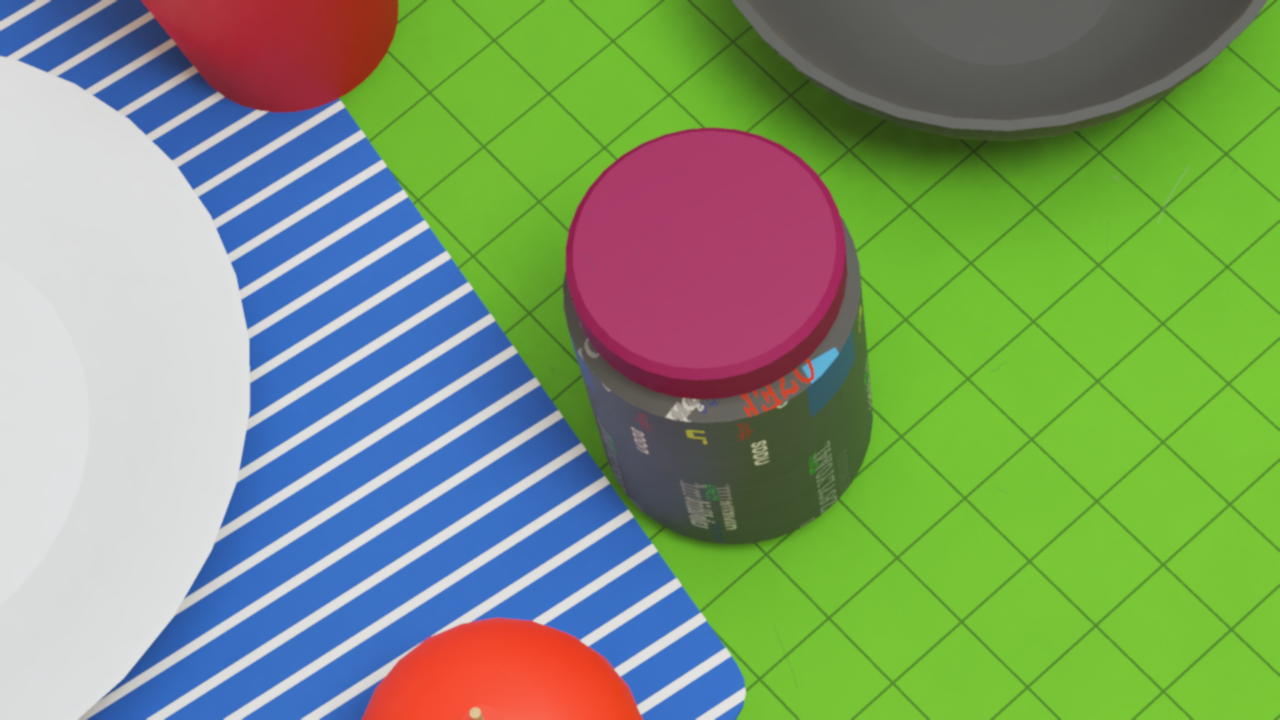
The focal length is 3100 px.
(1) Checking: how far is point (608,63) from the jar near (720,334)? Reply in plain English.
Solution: The distance of point (608,63) from the jar near (720,334) is about 0.173 meters.
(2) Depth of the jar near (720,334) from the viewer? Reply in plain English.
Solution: The distance between the camera and the jar near (720,334) comes out to 0.701 meters.
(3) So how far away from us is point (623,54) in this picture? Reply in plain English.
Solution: The estimated depth of point (623,54) from the camera is 0.855 meters.
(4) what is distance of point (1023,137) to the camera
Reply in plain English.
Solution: From the look of it, point (1023,137) is 0.782 meters from the camera.
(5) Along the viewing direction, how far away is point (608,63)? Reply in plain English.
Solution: Seen from the camera, point (608,63) lies at a depth of 0.854 meters.
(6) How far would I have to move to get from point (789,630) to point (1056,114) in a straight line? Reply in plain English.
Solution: In the real scene, point (789,630) and point (1056,114) are separated by 0.153 meters, point to point.
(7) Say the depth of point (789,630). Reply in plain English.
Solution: Seen from the camera, point (789,630) lies at a depth of 0.781 meters.
